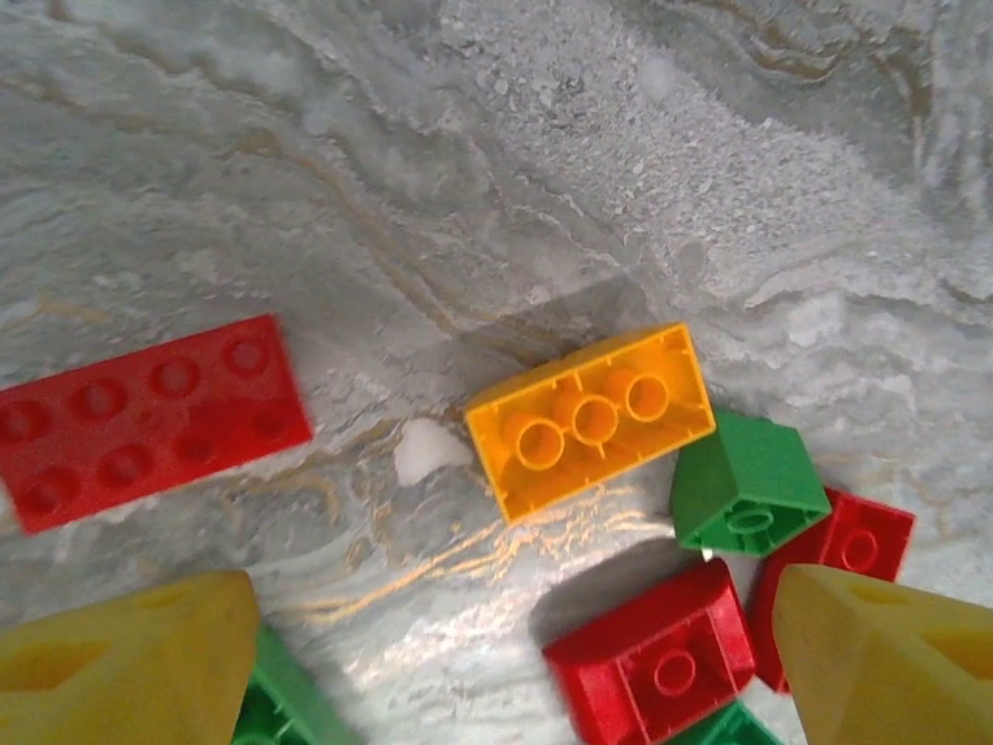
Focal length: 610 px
gripper opening for the tilted green brick at 745,483:
42 mm.
the flat red plate at 148,416 / the orange six-stud brick at 593,419 distance:
107 mm.
